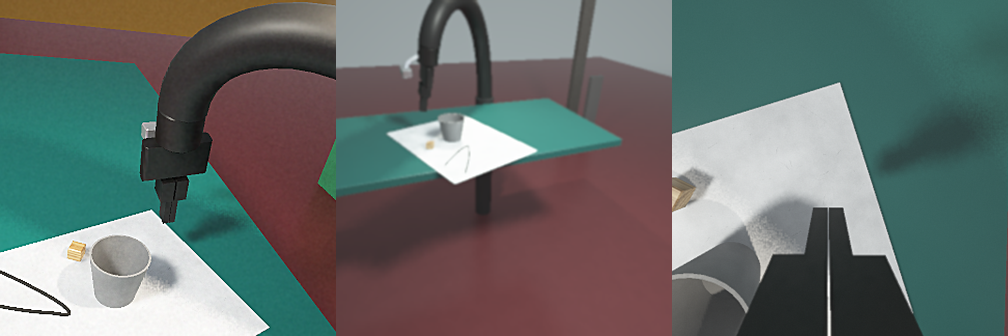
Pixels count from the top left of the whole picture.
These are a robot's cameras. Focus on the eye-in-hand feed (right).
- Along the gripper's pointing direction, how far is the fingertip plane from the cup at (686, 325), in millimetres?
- around 11 mm
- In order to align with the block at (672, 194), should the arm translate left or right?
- left
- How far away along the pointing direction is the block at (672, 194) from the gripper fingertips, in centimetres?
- around 3.9 cm
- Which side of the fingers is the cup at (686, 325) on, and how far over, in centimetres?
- left by 12.5 cm
